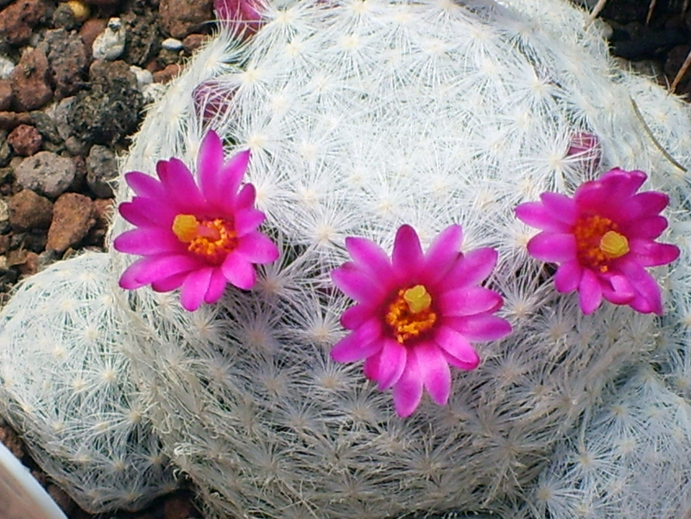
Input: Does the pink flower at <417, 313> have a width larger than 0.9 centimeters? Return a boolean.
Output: true
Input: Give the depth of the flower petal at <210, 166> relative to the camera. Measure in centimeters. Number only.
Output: 14.0
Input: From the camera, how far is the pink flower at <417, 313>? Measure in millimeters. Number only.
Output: 139
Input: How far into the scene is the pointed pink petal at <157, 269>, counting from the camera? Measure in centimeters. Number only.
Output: 14.1
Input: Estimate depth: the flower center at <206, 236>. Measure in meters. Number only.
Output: 0.141
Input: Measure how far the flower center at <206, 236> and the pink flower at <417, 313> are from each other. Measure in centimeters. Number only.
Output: 2.2
